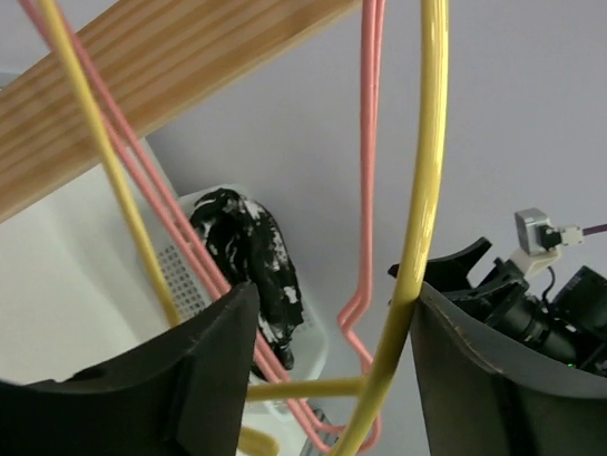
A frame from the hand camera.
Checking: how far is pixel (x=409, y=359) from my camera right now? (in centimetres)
79.2 centimetres.
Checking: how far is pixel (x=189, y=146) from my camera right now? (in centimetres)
82.6 centimetres.
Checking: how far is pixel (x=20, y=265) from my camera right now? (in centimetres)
49.4 centimetres.
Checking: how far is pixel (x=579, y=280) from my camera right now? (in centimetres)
43.6 centimetres.
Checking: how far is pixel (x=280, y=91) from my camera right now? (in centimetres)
74.9 centimetres.
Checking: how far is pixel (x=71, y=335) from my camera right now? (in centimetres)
50.8 centimetres.
